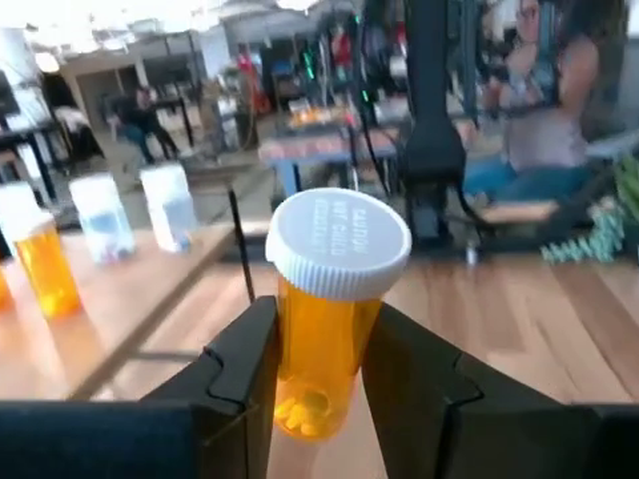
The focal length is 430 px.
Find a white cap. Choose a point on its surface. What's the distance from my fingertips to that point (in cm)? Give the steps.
Where the fingertips would meet: pixel (326, 318), depth ≈ 11.0 cm
White cap: pixel (338, 240), depth ≈ 8.0 cm
Forward = object depth - fingertip depth = 8.0 - 11.0 = -3.0 cm
Right of the fingertips ≈ 0.0 cm
Down from the fingertips ≈ -2.0 cm
Distance = √(forward² + right² + down²) = √((-3.0)² + 0.0² + (-2.0)²) = 3.6 cm
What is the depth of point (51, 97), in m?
4.459
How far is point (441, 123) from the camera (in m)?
0.512
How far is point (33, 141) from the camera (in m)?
3.926
